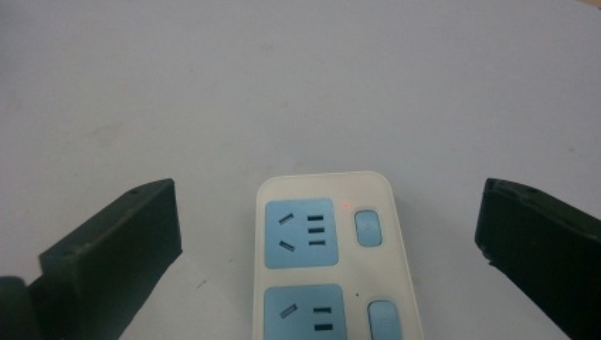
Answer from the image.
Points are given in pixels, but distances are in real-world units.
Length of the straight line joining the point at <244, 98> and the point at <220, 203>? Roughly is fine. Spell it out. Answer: nine centimetres
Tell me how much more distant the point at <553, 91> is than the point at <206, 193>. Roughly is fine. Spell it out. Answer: three centimetres
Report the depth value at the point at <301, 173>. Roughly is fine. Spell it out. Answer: twenty centimetres
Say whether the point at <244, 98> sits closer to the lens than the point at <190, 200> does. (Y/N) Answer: N
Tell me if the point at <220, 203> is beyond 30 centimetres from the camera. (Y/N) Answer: N
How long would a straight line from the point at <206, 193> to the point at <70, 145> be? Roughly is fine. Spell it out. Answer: eleven centimetres
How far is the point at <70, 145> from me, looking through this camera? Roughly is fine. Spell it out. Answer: twenty-two centimetres
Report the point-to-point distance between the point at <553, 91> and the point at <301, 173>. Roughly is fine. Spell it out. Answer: twenty centimetres
